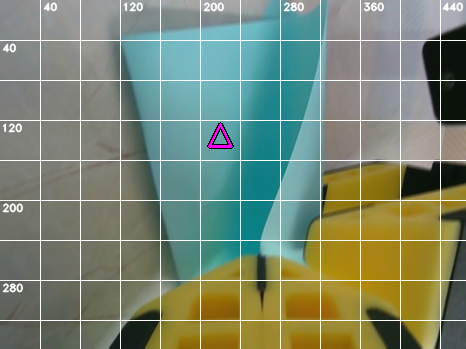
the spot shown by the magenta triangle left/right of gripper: left
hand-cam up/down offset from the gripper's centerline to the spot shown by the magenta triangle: 3.6 cm up
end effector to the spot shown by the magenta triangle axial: 1.8 cm
